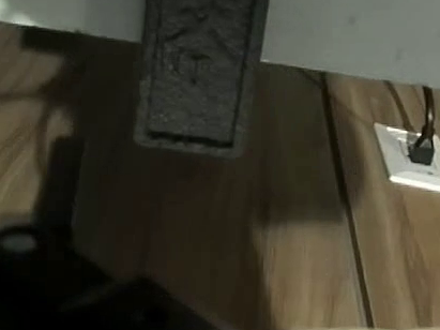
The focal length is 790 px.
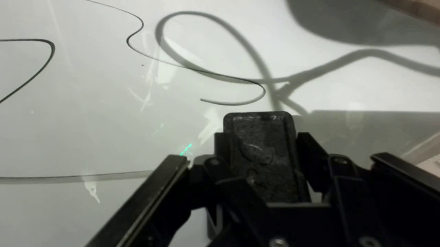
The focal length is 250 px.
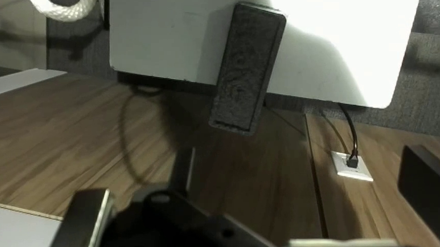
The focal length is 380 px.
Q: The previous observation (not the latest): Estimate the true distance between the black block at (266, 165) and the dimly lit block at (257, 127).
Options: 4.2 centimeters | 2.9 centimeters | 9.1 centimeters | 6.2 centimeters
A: 2.9 centimeters
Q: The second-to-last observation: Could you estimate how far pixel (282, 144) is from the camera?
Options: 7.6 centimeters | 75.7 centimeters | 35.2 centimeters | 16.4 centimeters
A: 16.4 centimeters
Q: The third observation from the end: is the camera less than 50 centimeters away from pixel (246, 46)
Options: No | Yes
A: Yes
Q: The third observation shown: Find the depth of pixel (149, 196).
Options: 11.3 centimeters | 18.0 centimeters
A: 11.3 centimeters
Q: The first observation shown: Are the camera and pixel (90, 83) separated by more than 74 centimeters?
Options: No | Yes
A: Yes
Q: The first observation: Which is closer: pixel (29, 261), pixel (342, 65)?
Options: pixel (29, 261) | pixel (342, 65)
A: pixel (29, 261)
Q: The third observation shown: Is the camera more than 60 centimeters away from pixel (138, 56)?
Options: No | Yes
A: No
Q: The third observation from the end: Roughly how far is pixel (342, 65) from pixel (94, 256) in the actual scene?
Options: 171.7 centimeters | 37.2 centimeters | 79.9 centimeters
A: 37.2 centimeters
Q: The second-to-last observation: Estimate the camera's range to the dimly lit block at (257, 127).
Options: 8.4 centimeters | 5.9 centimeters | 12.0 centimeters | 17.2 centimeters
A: 17.2 centimeters
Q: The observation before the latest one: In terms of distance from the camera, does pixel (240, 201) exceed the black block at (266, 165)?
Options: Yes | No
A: No
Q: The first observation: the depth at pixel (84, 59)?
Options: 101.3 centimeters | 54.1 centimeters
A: 101.3 centimeters
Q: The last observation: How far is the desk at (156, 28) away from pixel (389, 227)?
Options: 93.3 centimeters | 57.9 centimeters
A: 57.9 centimeters
